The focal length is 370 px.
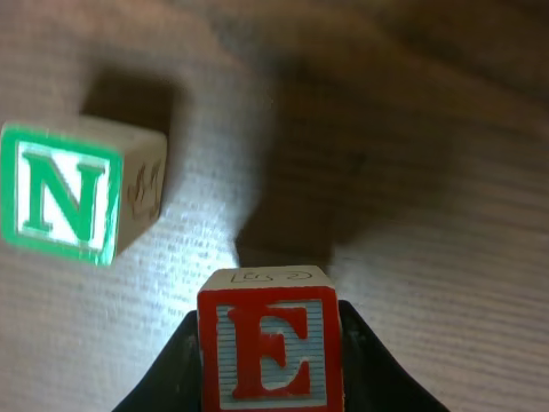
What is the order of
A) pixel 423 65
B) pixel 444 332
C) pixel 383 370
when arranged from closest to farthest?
pixel 383 370, pixel 423 65, pixel 444 332

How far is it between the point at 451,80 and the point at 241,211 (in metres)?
0.069

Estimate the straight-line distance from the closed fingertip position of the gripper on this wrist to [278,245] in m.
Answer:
0.032

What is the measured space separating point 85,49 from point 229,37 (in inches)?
1.67

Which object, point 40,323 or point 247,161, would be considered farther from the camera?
point 40,323

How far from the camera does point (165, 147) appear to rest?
110mm

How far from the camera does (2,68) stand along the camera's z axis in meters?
0.107

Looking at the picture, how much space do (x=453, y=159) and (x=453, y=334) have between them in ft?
0.188

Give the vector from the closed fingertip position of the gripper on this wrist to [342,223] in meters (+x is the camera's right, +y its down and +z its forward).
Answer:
(0.025, -0.029, 0.020)

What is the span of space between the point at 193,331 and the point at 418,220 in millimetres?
73

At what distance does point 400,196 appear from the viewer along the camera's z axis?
111 mm

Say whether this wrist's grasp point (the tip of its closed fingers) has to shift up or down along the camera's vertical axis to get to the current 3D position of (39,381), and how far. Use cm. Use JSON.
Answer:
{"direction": "down", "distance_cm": 3.4}

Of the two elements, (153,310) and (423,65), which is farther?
(153,310)

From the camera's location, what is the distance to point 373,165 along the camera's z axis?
109 millimetres

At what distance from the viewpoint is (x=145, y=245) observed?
0.394 ft

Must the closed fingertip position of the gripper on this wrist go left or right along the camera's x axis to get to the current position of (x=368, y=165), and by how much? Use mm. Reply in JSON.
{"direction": "right", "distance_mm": 32}

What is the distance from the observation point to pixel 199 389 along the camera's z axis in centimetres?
7.3

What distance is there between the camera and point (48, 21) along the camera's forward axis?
10.3 cm

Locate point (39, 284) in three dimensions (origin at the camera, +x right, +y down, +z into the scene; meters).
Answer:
(-0.083, 0.028, 0.127)

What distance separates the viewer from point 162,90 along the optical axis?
0.106 m

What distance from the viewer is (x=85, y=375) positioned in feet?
0.447

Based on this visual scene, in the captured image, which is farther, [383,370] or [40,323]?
[40,323]

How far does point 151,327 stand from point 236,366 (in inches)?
2.45

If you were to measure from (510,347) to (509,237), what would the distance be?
3.8cm

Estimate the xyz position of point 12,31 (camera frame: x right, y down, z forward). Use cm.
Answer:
(-7.7, -5.1, 10.4)

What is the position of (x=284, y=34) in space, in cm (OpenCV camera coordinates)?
(0.3, -4.7, 10.1)

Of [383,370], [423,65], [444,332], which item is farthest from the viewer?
[444,332]
